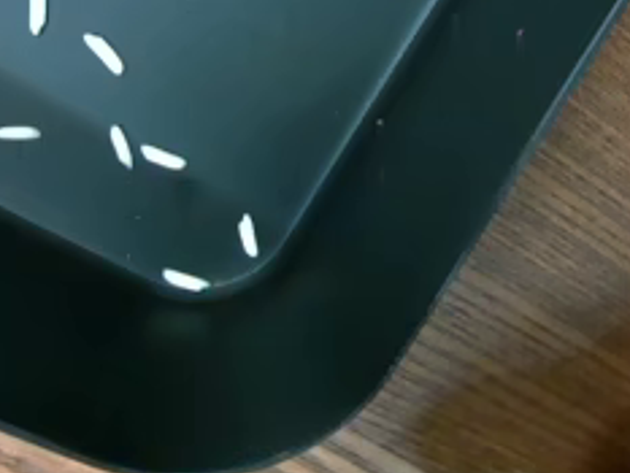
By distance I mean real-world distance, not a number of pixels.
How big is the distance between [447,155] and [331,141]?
30 mm

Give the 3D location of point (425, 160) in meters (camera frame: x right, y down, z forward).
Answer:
(0.016, -0.011, 0.123)

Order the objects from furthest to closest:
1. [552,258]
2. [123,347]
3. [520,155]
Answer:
[552,258]
[123,347]
[520,155]

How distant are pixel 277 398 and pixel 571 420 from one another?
0.230ft

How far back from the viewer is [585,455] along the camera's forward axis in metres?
0.166

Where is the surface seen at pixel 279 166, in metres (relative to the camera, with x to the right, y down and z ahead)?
(-0.005, -0.011, 0.144)

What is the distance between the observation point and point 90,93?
0.455ft

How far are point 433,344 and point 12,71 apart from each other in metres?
0.079

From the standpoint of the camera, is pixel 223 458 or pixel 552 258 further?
pixel 552 258

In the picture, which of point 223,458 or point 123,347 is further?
point 123,347

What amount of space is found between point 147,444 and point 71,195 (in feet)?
0.150

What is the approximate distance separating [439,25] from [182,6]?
0.127 feet

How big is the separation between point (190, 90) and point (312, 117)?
1.9 centimetres

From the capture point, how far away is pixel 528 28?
114 mm

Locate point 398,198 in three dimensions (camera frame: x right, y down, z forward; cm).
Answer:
(1.2, -0.5, 12.5)

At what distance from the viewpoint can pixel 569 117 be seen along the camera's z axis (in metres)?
0.148

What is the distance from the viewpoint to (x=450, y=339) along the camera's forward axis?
0.512ft

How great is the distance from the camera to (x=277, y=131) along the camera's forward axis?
0.143 m

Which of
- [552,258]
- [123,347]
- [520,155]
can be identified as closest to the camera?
[520,155]

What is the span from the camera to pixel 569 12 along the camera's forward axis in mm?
106

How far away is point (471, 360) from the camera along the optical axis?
15.8 cm

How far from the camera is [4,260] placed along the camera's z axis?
0.134 m

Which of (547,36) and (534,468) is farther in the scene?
(534,468)
